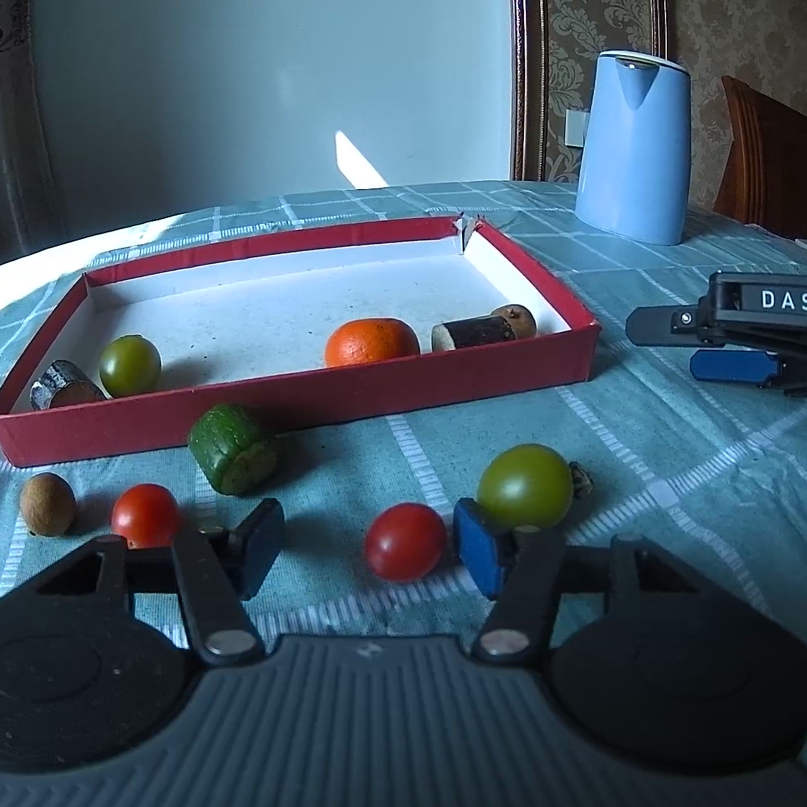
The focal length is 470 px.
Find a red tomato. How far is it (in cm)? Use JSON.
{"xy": [404, 542], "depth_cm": 13.7}
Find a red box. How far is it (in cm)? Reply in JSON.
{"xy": [241, 316], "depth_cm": 29.5}
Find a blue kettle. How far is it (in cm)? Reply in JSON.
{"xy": [637, 144], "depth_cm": 40.0}
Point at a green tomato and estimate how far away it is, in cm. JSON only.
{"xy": [526, 486], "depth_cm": 14.4}
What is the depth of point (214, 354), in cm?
26.0
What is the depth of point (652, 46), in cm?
71.0
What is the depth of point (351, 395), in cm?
20.0
